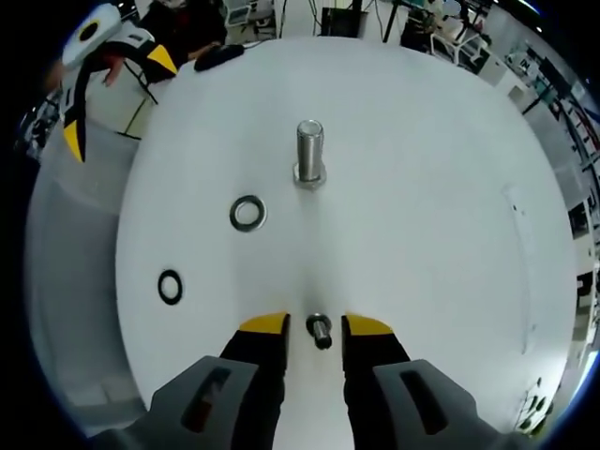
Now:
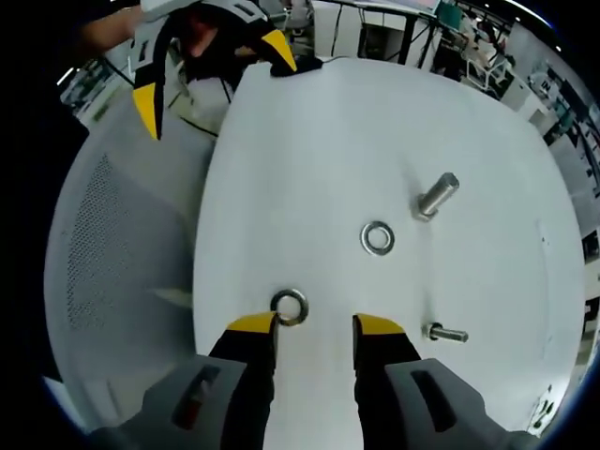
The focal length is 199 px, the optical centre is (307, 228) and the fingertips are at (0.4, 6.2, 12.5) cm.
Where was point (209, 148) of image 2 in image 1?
[133, 152]
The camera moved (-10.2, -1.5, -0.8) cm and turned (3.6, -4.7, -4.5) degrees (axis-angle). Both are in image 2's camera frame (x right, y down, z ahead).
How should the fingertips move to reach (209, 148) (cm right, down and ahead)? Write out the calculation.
In image 1: (133, 152)
Lens distortion: too large to triangulate
Depth by eye: about 25.2 cm
Right of the camera: about -14.4 cm
Down from the camera: about -11.9 cm
From the fingertips = (right, down, depth) - fingertips = (-14.4, -11.9, 25.2) - (0.4, 6.2, 12.5) = (-14.8, -18.1, 12.7) cm
Between the fingers? no
